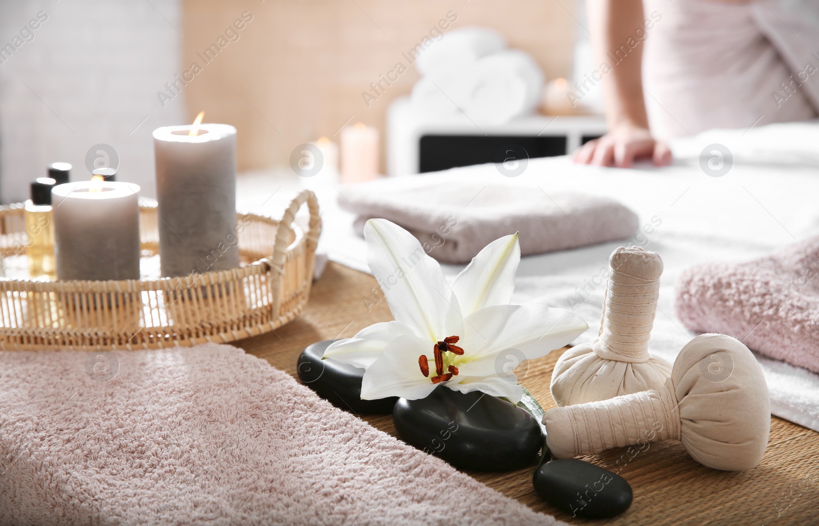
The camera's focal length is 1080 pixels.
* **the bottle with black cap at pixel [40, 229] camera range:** 0.91 m
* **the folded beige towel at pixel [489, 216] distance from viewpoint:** 1.03 m
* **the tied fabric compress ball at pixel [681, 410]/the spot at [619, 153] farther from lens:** The spot at [619, 153]
